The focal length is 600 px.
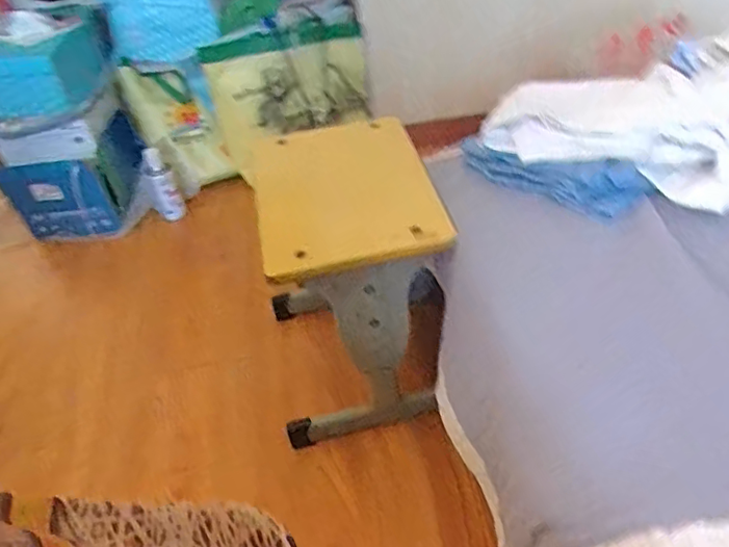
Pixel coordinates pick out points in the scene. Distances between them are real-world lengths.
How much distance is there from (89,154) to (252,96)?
391mm

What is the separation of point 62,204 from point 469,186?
1.08 metres

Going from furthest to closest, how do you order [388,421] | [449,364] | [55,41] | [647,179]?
1. [55,41]
2. [388,421]
3. [449,364]
4. [647,179]

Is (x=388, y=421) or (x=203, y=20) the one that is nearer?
(x=388, y=421)

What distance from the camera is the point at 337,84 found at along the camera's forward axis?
1.45 meters

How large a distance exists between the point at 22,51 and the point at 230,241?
23.26 inches

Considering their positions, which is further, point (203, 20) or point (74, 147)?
point (203, 20)

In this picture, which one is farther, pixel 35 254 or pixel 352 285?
pixel 35 254

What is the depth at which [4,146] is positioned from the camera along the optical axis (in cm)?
139.0

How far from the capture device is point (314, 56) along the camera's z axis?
1.38 metres

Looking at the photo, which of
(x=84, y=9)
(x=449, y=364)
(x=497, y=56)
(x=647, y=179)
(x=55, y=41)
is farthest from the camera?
(x=497, y=56)

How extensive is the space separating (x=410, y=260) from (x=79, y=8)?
119.5 centimetres

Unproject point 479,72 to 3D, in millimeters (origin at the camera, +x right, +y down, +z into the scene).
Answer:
(328, -569, 1687)

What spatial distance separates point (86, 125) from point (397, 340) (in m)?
0.97

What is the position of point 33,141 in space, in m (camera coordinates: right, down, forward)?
(-0.729, -0.290, 1.353)

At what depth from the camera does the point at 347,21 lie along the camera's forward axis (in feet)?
4.51

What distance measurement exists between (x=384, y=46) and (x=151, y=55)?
62.3 cm

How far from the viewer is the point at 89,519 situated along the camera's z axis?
0.27 metres

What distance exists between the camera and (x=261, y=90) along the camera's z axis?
1.39 m

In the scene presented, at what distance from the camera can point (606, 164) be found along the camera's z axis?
69.4 cm

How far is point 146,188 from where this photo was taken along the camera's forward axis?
1.46 meters

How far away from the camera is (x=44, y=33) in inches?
52.24

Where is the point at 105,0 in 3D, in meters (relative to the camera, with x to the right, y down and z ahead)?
(-0.606, -0.639, 1.434)
